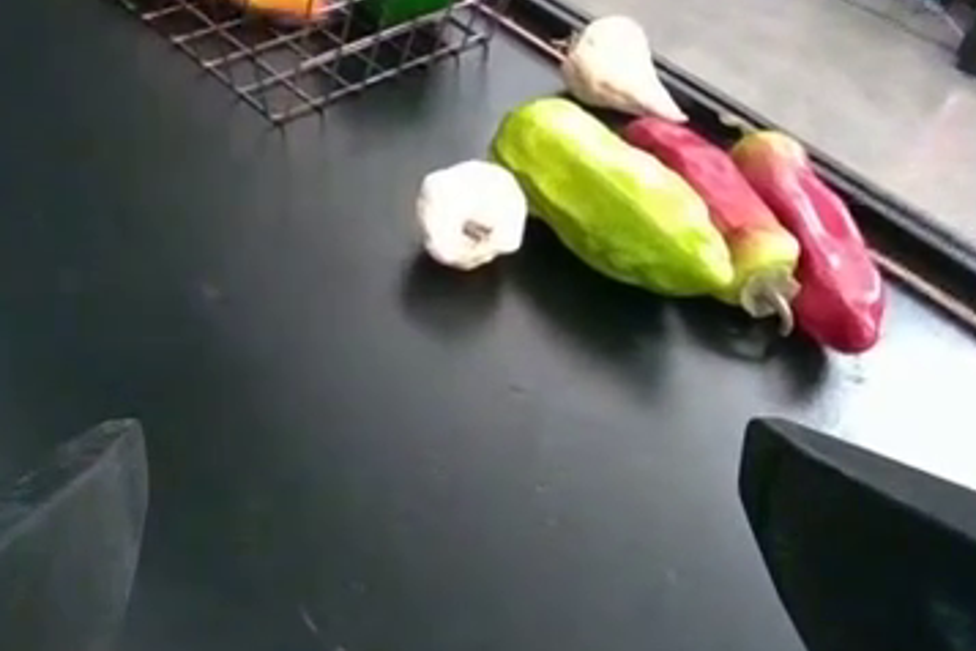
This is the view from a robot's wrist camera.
Need the left-right offset of the green cucumber located at x=613, y=201 wrt the fingertips. [inches] Digits only. Positive means left. -3.4
How far should I advance the hand so its fingertips are level with the green cucumber located at x=613, y=201? [inches] Digits only. 10.2
